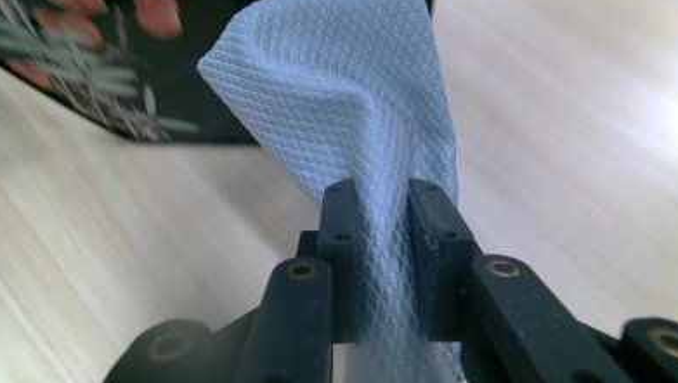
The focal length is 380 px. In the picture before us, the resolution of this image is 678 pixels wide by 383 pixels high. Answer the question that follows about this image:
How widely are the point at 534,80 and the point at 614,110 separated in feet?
0.150

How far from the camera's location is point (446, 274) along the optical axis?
0.075 m

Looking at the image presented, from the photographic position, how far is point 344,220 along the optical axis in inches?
3.23

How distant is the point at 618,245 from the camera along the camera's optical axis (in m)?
0.179

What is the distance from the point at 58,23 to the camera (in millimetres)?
139

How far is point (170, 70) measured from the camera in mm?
155

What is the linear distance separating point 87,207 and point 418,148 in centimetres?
17.1

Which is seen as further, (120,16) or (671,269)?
(671,269)

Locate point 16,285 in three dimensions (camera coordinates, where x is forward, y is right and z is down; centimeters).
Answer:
(18.0, -15.2, 4.4)

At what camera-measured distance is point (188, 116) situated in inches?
7.09

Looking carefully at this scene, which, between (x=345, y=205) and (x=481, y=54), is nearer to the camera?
(x=345, y=205)

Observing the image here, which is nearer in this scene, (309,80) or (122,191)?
(309,80)

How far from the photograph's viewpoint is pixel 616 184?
0.189m

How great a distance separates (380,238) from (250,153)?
0.129 meters

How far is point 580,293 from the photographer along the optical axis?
0.563ft

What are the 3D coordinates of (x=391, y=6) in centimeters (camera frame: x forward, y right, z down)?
(9.7, 1.3, -4.8)

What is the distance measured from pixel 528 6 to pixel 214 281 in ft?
0.806
